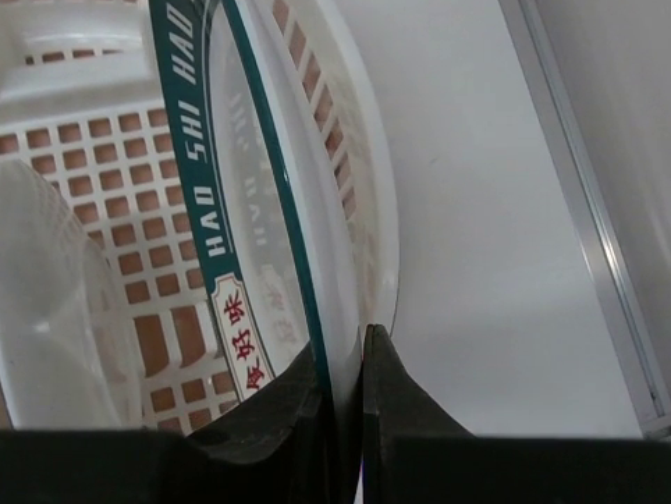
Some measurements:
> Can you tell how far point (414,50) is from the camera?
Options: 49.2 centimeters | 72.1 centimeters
49.2 centimeters
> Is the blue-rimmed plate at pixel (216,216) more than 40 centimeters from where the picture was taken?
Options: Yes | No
No
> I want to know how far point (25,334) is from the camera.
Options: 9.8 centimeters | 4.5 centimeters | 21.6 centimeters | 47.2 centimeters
21.6 centimeters
